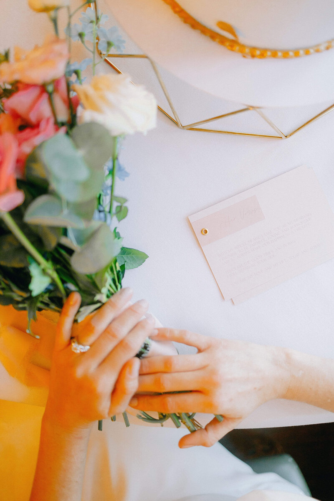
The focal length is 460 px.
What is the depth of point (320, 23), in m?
0.487
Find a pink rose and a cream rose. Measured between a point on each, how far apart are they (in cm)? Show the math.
Pink rose: pixel (38, 102), depth ≈ 42.7 cm
Cream rose: pixel (117, 105), depth ≈ 39.4 cm
Difference in the image plane ≈ 7.8 cm
Depth difference = 42.7 − 39.4 = 3.3 cm
Distance = √(difference in the image plane² + depth difference²) = √(7.8² + 3.3²) = 8.5 cm
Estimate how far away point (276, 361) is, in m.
0.628
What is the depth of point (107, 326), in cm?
56.1
